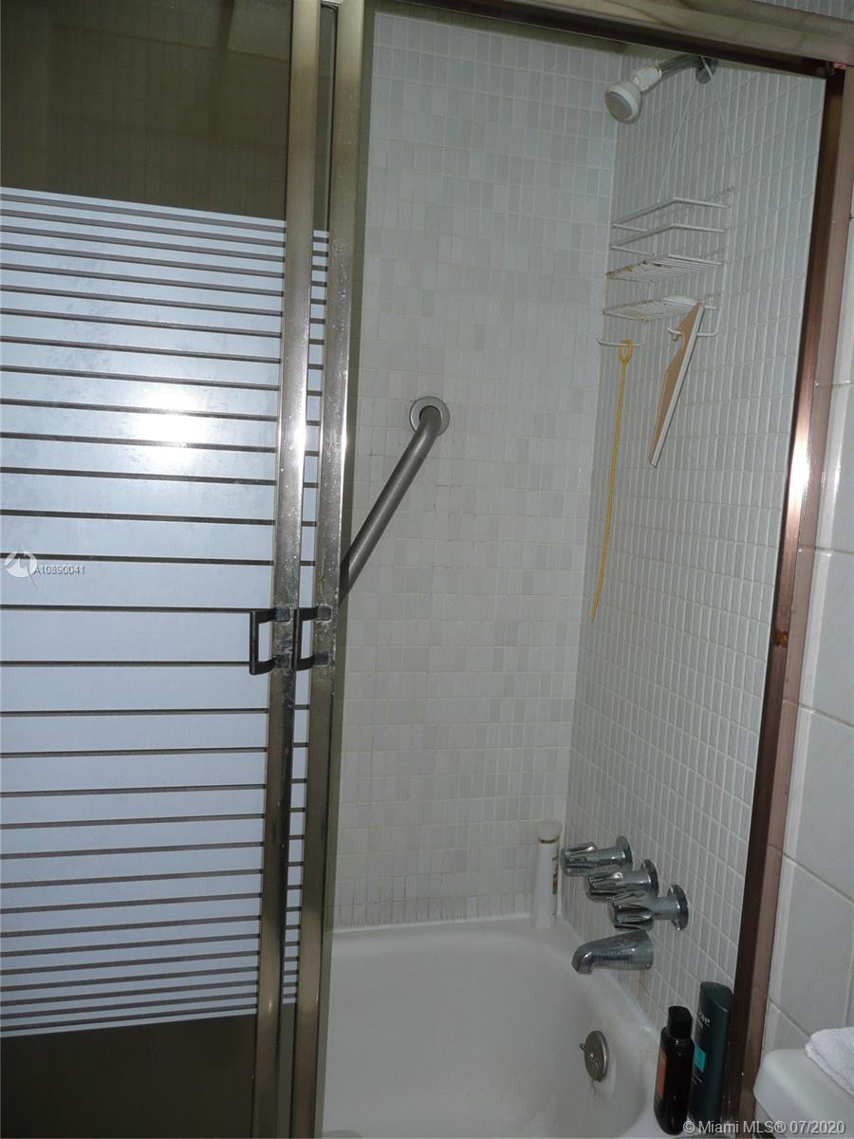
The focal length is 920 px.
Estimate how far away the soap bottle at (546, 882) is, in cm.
191.6
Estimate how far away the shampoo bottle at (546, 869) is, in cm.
191.6
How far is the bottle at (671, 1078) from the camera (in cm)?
134.4
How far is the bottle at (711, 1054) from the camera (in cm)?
136.6
